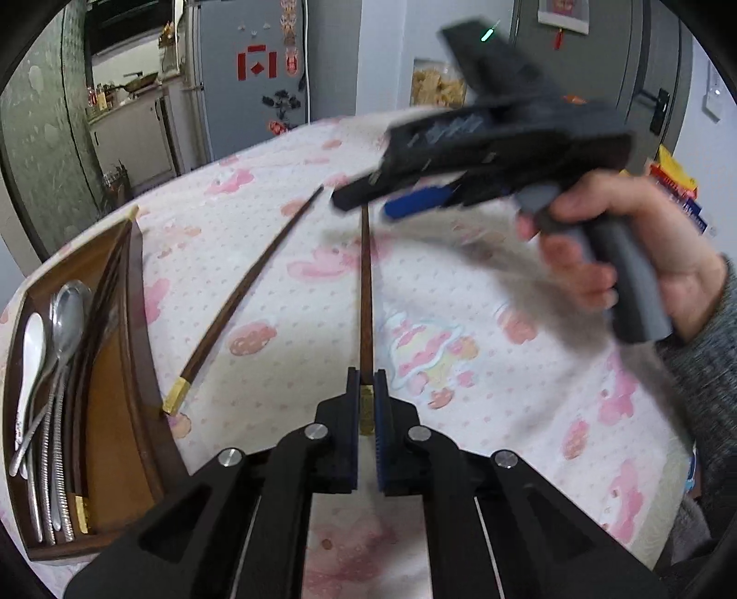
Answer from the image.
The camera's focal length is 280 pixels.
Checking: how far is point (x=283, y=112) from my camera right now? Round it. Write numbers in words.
Seventy-nine centimetres
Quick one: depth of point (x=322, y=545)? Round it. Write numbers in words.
Nine centimetres
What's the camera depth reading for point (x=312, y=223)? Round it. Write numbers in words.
Twenty-three centimetres
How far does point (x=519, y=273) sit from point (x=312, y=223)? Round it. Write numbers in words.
Eighteen centimetres
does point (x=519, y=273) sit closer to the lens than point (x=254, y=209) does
Yes
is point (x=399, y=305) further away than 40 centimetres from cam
No
